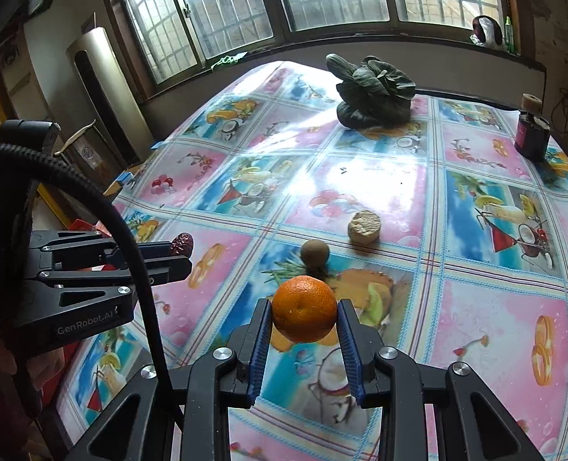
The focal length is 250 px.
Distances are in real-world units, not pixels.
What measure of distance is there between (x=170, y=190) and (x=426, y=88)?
0.579 m

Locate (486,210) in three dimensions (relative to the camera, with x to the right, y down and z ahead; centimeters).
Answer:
(19.5, -2.3, 17.8)

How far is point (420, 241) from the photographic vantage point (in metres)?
0.181

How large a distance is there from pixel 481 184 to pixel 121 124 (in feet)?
6.851

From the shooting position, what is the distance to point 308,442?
10.6cm

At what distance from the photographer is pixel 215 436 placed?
41 millimetres

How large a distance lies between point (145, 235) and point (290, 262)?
22.5 centimetres

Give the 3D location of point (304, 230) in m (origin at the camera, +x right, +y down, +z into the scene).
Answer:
(0.019, 0.000, 0.225)

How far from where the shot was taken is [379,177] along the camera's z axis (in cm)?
25.0

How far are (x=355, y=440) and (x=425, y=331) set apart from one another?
0.084 m

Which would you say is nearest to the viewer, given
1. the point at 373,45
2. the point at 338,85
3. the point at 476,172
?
the point at 476,172

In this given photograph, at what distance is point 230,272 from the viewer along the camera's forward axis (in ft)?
0.709

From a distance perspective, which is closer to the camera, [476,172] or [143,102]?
[476,172]

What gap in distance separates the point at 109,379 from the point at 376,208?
0.313 metres

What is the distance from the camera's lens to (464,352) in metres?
0.112

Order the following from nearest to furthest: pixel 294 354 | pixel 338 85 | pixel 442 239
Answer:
pixel 294 354 → pixel 442 239 → pixel 338 85

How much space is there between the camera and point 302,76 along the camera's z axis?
465 millimetres

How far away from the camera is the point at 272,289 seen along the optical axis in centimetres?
19.1

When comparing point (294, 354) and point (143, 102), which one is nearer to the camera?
point (294, 354)

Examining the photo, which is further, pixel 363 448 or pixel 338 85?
pixel 338 85

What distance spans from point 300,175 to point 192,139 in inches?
9.75

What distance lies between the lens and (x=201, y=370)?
0.212 ft

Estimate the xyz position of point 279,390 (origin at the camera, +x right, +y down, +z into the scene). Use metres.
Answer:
(-0.004, 0.103, 0.135)
